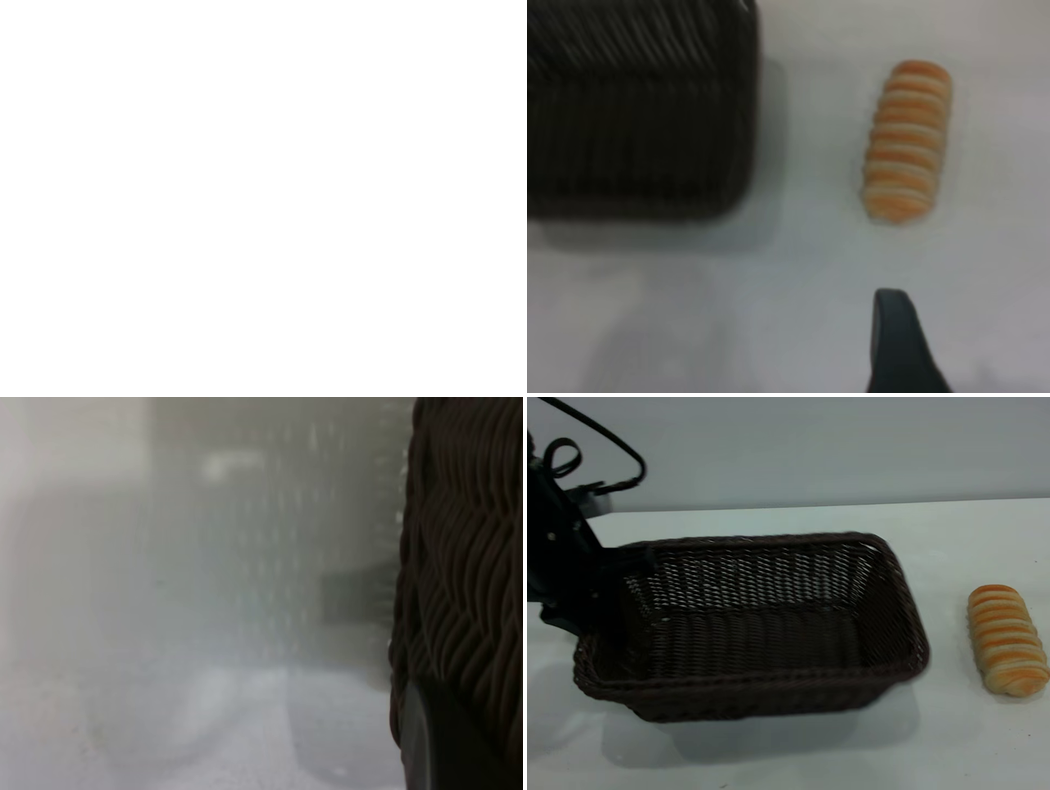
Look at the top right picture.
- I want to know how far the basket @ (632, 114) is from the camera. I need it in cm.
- 50.3 cm
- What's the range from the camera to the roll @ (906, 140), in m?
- 0.408 m
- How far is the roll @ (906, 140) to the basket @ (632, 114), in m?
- 0.272 m
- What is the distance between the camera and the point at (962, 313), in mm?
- 393 mm
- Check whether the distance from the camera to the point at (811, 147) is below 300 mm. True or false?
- False
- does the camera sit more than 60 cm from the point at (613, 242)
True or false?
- False
